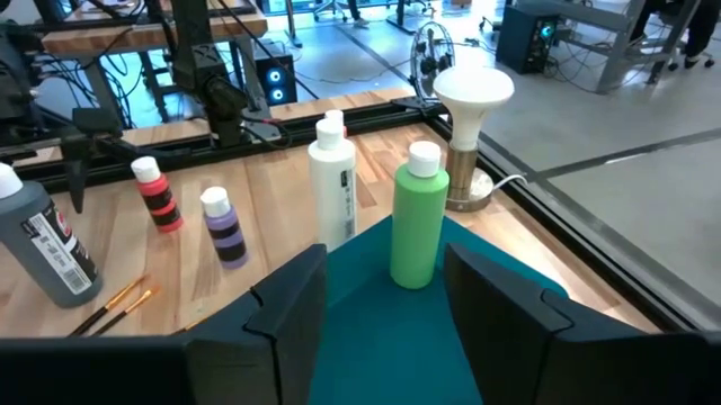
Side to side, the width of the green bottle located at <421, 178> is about 5 centimeters.
